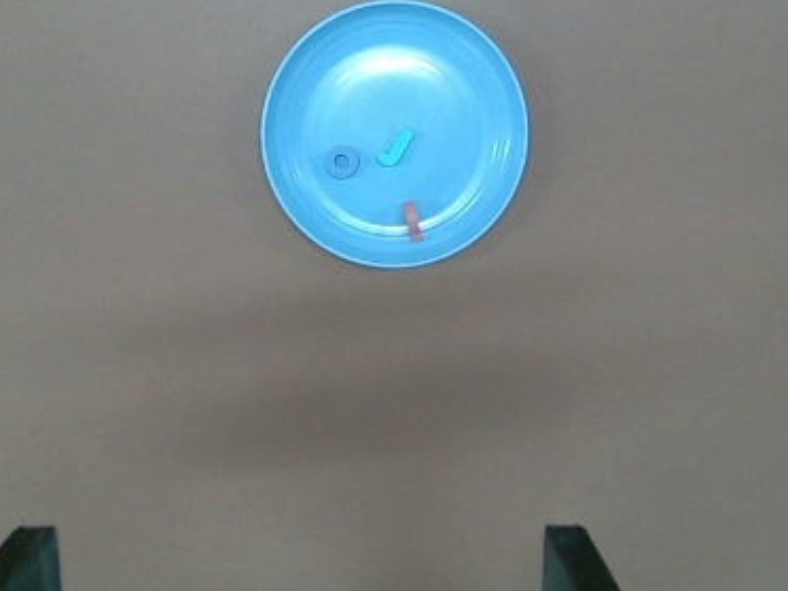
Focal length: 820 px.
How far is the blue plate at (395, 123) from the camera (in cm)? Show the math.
Physical size ≈ 19.8 cm
Opposite edges: (394, 1), (394, 267)
Apparent size = 267 − 1 = 266 px
Depth = focal length × physical size / apparent size = 820 × 19.8 / 266 = 61.0 cm
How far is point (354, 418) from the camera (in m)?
0.67
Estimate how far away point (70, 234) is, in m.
0.65
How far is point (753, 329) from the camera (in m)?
0.66
